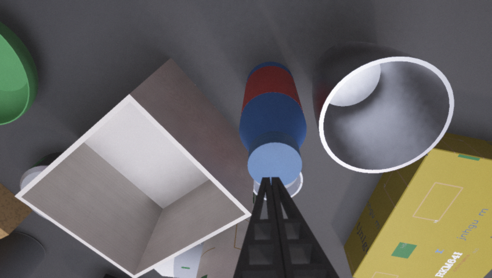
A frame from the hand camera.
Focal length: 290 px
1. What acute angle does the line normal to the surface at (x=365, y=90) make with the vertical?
around 0 deg
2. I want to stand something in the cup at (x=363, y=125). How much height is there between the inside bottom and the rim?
around 9.2 centimetres
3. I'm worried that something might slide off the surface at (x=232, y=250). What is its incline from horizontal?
around 90 deg
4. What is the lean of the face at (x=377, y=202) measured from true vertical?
around 0 deg
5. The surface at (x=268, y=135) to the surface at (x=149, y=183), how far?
around 22.7 centimetres
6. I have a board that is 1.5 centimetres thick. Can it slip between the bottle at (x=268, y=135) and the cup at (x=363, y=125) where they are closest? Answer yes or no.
no
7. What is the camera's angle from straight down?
around 30 deg
